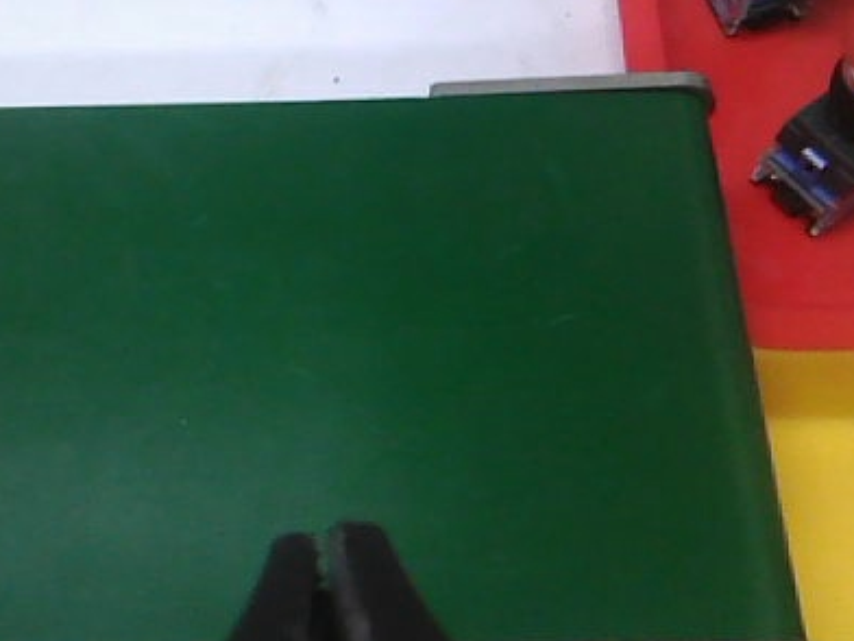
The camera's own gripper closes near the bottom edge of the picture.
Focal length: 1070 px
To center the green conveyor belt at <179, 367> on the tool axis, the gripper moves 4.1 cm to the left and 3.6 cm down.
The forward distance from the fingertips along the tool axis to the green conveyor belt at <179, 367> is 15.4 cm.
